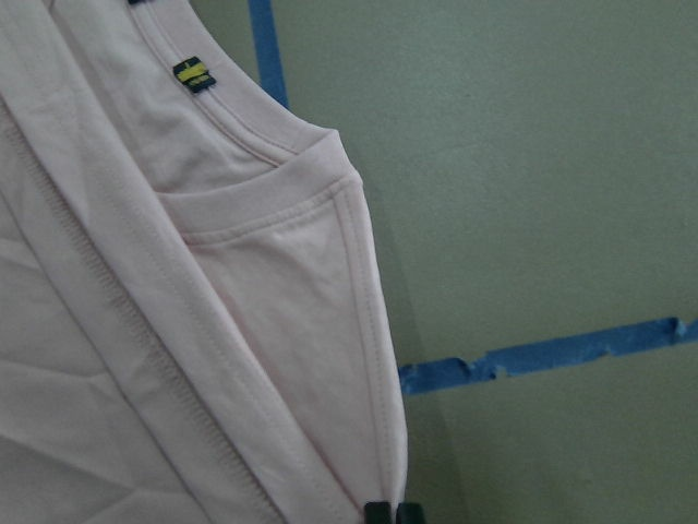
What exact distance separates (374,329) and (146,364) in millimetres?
80

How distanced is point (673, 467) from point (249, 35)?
230 mm

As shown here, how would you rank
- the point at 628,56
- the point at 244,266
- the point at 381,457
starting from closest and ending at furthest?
1. the point at 381,457
2. the point at 244,266
3. the point at 628,56

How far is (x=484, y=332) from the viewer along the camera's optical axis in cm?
18.0

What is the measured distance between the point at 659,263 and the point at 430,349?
0.301ft

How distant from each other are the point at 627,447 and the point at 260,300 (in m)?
0.135

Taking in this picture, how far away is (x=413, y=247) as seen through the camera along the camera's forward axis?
0.621 feet

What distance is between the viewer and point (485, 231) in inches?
7.51

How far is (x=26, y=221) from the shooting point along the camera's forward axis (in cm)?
19.3

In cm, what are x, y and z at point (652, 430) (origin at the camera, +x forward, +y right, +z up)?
(16.9, 10.2, -5.7)

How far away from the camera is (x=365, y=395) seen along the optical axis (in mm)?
172

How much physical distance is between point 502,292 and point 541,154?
0.196 feet

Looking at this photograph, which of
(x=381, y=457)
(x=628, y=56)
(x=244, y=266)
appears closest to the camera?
(x=381, y=457)

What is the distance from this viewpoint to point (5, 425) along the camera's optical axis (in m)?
0.171

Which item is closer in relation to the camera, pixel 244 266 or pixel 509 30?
pixel 244 266

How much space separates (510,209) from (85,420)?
6.70 inches

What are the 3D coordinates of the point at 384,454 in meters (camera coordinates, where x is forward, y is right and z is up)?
(0.163, 0.011, -0.063)

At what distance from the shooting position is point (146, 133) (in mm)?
203

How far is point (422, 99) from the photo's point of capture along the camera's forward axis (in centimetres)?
20.8

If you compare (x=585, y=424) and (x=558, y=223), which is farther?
(x=558, y=223)

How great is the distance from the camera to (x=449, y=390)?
174 mm

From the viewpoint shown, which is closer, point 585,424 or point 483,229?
point 585,424

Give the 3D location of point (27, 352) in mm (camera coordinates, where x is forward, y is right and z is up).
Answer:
(178, -114, -32)
